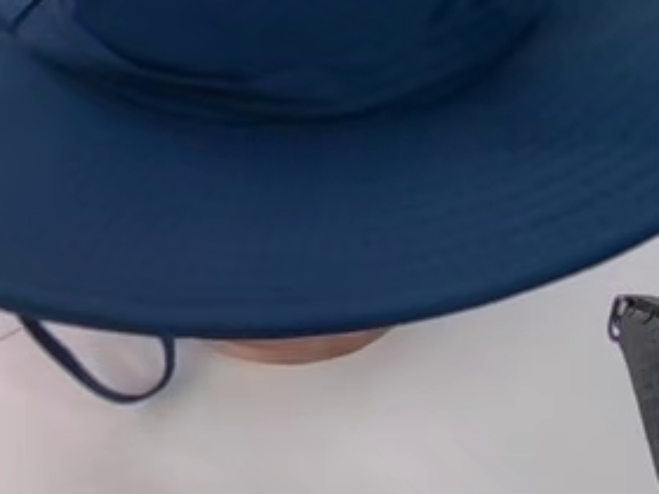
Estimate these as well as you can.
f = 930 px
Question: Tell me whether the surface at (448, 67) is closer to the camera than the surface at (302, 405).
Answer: yes

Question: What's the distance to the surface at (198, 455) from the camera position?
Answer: I'd say 34.6 centimeters.

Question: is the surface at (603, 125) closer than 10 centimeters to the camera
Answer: no

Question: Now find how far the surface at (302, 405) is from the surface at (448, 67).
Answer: 18.4 centimeters

